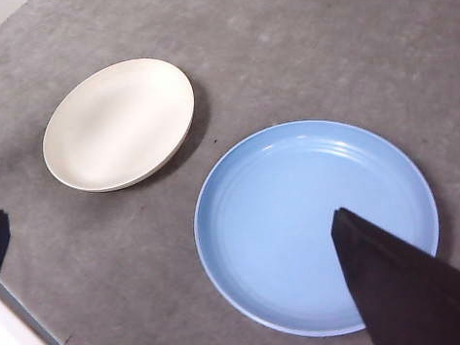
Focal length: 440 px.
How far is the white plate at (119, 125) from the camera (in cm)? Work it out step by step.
Actual size ~ 19.5 cm
Edges: (63, 182), (177, 68)
Apparent size = sqrt((177 - 63)**2 + (182 - 68)**2) = 161 px
Depth = focal length * actual size / apparent size = 440 * 19.5 / 161 = 53.3 cm
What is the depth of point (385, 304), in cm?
9.8
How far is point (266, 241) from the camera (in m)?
0.40
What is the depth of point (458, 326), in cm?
7.6
